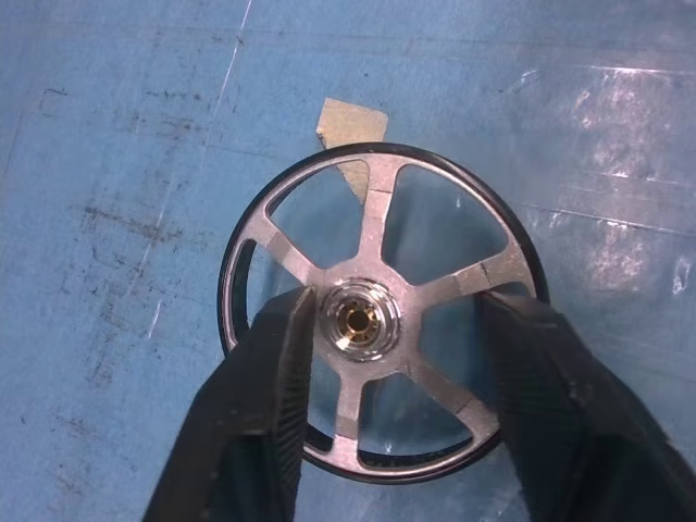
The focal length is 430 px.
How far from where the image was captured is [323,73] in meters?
0.15

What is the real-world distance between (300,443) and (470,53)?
0.12 metres

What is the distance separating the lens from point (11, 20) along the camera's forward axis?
226 mm

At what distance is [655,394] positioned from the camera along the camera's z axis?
0.351 ft

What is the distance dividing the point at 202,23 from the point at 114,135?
2.49 inches

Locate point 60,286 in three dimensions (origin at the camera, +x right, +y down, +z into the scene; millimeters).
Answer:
(-135, 10, 197)

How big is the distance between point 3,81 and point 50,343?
0.475 feet

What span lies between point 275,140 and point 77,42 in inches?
5.16

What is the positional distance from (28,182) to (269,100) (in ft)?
0.46

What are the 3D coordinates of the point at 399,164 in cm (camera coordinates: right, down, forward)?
(1.2, -2.4, 10.4)

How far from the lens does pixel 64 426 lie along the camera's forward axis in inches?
7.43

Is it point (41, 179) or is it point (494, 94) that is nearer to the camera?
point (494, 94)

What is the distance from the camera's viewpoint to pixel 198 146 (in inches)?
6.73

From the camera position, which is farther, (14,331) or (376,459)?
(14,331)

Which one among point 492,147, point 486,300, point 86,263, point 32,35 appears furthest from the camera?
point 32,35

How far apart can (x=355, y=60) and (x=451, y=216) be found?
0.217ft

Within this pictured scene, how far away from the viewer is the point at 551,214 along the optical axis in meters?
0.12

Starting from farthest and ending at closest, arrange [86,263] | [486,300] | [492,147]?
[86,263] > [492,147] > [486,300]

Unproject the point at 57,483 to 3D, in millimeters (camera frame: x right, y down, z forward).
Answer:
(-130, 98, 188)

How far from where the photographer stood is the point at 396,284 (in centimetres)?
10.2

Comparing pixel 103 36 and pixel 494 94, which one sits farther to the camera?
pixel 103 36

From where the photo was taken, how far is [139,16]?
189 millimetres

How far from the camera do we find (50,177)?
0.20 meters
